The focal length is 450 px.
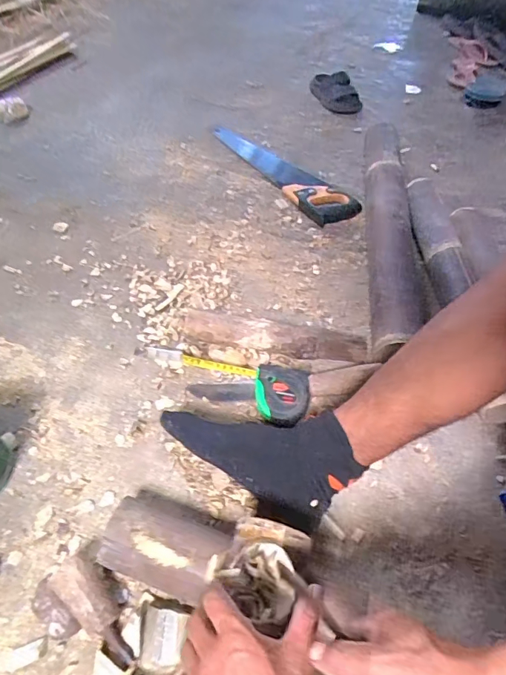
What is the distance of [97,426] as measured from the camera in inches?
24.40

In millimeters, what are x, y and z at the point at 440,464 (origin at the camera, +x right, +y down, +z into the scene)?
(261, 177, 628)

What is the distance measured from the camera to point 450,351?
0.458m

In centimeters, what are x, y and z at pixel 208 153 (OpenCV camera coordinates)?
(-10.1, -41.9, 102.7)

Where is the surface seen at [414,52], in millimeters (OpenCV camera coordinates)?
(494, -873, 1379)

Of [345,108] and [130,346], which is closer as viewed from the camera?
[130,346]

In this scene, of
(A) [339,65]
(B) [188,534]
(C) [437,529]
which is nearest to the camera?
(B) [188,534]

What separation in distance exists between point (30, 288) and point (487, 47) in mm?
1458

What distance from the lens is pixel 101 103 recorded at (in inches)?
45.85

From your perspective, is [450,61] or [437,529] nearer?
[437,529]

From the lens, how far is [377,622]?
1.135 feet

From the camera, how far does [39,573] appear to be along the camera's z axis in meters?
0.506

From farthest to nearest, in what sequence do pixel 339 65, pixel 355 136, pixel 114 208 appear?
pixel 339 65 → pixel 355 136 → pixel 114 208

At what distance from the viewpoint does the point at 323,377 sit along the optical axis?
2.199ft

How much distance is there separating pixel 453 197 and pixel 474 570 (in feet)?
2.483

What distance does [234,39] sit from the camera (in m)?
1.330

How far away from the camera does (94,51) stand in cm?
128.9

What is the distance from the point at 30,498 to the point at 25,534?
41mm

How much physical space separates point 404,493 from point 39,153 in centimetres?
97.4

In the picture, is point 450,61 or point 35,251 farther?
point 450,61

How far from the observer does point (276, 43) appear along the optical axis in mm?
1324

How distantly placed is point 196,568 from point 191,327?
339 millimetres

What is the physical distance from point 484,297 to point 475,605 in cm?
35.7
